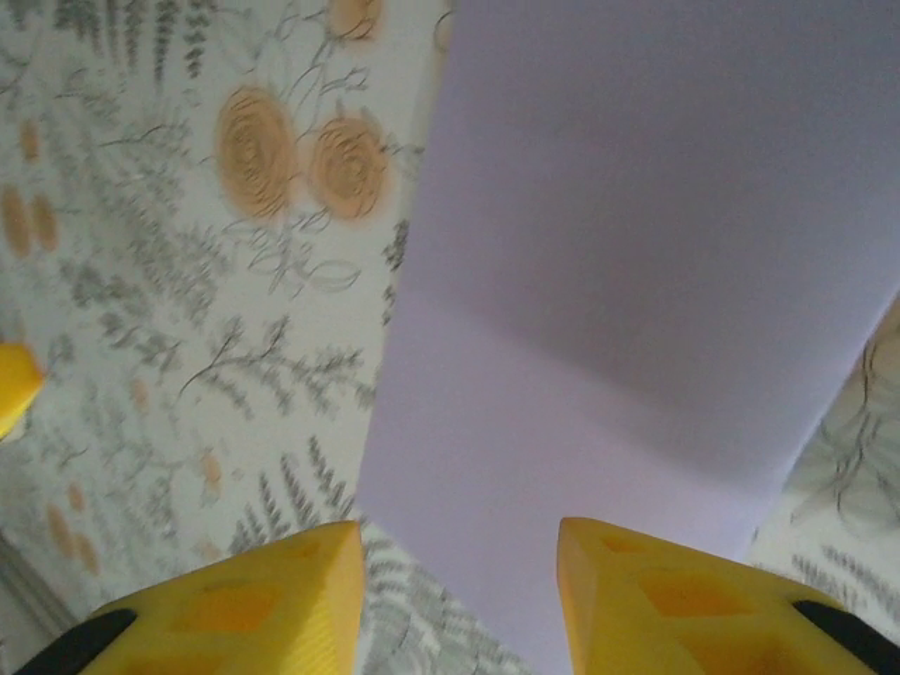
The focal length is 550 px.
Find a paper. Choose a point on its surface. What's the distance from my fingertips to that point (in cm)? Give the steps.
Where the fingertips would meet: pixel (461, 546), depth ≈ 9.3 cm
Paper: pixel (651, 273), depth ≈ 10.9 cm
Ahead = object depth - fingertip depth = 10.9 - 9.3 = 1.6 cm
Right of the fingertips ≈ 3.8 cm
Down from the fingertips ≈ -4.8 cm
Distance = √(ahead² + right² + down²) = √(1.6² + 3.8² + (-4.8)²) = 6.3 cm
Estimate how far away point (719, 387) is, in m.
0.105
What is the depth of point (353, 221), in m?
0.152
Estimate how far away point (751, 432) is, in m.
0.104
